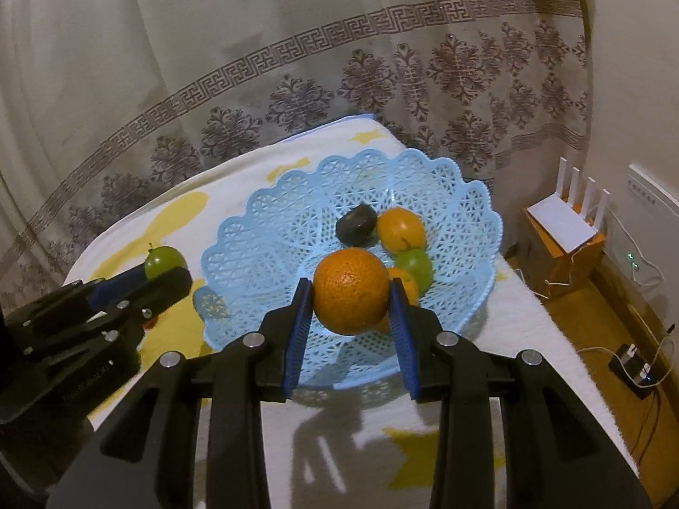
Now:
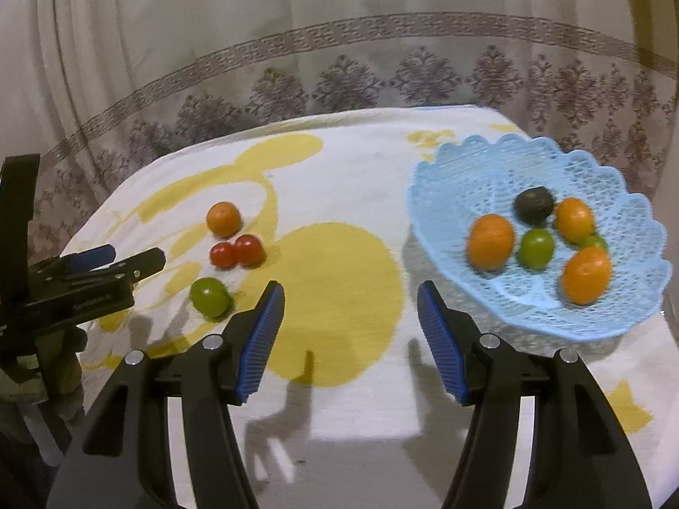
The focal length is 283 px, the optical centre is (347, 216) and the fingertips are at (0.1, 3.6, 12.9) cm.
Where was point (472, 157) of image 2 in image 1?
[292, 193]
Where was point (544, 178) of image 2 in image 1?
[376, 190]
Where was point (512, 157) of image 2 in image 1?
[336, 179]
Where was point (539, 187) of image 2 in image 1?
[360, 205]
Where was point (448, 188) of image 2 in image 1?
[266, 232]
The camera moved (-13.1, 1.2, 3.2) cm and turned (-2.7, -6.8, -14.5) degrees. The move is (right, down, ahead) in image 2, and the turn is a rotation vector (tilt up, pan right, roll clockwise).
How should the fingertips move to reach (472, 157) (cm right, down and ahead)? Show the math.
In image 1: (292, 193)
Lens distortion: too large to triangulate
Estimated depth ≈ 24.5 cm
Right of the camera ≈ 11.8 cm
Down from the camera ≈ -5.6 cm
Offset = (right, down, depth) − fingertips = (11.8, -5.6, 24.5) − (0.1, 3.6, 12.9) = (11.7, -9.2, 11.6) cm
Would closing now pinch that exact spot? no
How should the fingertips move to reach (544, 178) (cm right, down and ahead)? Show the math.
In image 1: (376, 190)
Lens distortion: too large to triangulate
Estimated depth ≈ 23.1 cm
Right of the camera ≈ 19.7 cm
Down from the camera ≈ -3.8 cm
Offset = (right, down, depth) − fingertips = (19.7, -3.8, 23.1) − (0.1, 3.6, 12.9) = (19.6, -7.4, 10.2) cm
Would closing now pinch that exact spot? no
